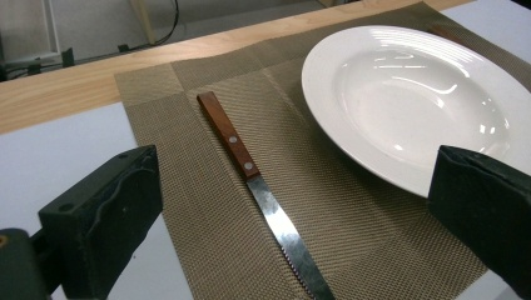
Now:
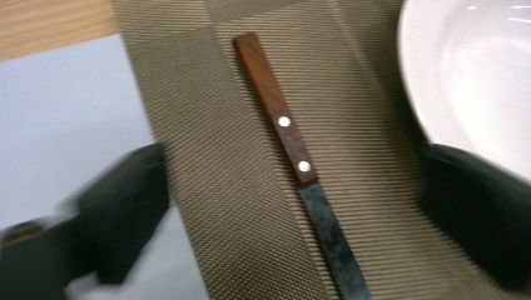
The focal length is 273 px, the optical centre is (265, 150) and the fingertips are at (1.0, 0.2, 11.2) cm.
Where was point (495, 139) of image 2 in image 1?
[389, 139]
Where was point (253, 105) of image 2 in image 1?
[213, 135]
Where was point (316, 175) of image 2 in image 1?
[257, 171]
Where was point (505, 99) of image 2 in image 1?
[392, 115]
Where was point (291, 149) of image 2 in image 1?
[238, 156]
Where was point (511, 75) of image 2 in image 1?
[394, 101]
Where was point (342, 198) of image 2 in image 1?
[282, 188]
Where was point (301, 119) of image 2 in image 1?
[247, 141]
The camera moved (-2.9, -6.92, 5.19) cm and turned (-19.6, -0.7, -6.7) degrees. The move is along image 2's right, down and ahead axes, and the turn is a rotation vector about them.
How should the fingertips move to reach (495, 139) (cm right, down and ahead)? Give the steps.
Same point in image 1: (389, 139)
Lens distortion: small
Without the rotation = (389, 139) rotated by (19.6, 0.7, 6.7) degrees = (408, 57)
Parallax in x = 408 - 495 = -87 px
Pixels from centre = 408 - 265 = 143 px
Depth = (focal length * move right - pixels from centre * move ahead) / parallax = (273 * (-2.9) - 143 * 5.19) / (-87) = (-791.7 - 742.17) / (-87) = -1533.87 / (-87) = 17.6 cm
Right of the camera: about 15.0 cm
Down from the camera: about -0.7 cm
Offset = (right, down, depth) - fingertips = (15.0, -0.7, 17.6) - (1.0, 0.2, 11.2) = (14.0, -0.9, 6.4) cm
Between the fingers? no
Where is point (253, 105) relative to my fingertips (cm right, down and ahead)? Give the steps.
Same point in image 1: (213, 135)
Lens distortion: small
Without the rotation = (213, 135) rotated by (19.6, 0.7, 6.7) degrees = (220, 29)
Parallax in y = 29 - 105 = -76 px
Pixels from centre = 29 - 150 = -121 px
Depth = (focal length * move down - pixels from centre * move ahead) / parallax = (273 * (-6.92) - (-121) * 5.19) / (-76) = (-1889.16 - (-627.99)) / (-76) = -1261.17 / (-76) = 16.6 cm
Right of the camera = (x - centre x) * depth / focal length = (253 - 265) * 16.6 / 273 = -0.7 cm
Down from the camera = (y - centre y) * depth / focal length = (105 - 150) * 16.6 / 273 = -2.7 cm
Offset = (right, down, depth) - fingertips = (-0.7, -2.7, 16.6) - (1.0, 0.2, 11.2) = (-1.7, -2.9, 5.4) cm
Between the fingers? no
